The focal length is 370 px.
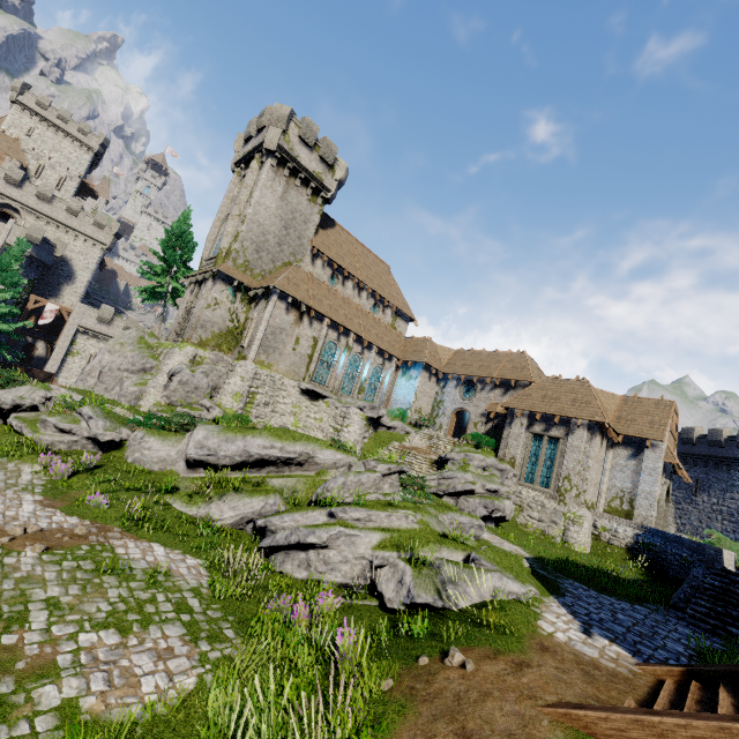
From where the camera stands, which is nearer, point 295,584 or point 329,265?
point 295,584

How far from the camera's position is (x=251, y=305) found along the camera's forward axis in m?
28.7

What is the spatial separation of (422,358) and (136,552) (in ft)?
91.9

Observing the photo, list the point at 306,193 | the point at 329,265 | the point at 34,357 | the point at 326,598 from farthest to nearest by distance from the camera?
the point at 34,357, the point at 329,265, the point at 306,193, the point at 326,598

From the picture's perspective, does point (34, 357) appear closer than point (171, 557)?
No

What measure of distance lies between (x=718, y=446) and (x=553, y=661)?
145 feet

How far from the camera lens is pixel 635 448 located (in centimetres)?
2430

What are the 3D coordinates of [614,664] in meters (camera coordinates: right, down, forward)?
(4.61, 5.55, 6.95)

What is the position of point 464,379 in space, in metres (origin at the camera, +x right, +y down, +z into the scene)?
(8.92, 0.92, 34.59)

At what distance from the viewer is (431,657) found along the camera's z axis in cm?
684

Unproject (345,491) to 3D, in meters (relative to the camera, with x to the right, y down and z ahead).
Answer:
(-0.89, 4.58, 13.88)

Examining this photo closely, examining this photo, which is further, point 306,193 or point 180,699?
point 306,193

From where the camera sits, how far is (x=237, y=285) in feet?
91.8

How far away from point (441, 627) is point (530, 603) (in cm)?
228

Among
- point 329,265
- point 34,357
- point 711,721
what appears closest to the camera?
point 711,721

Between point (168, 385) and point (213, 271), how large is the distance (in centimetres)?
845

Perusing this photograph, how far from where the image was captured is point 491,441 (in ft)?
92.1

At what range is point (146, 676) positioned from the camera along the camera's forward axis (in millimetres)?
5875

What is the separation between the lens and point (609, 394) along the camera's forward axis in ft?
89.1

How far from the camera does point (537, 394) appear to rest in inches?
1072

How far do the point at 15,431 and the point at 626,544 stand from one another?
30778 millimetres

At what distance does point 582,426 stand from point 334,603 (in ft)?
67.9

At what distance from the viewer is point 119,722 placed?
479 cm
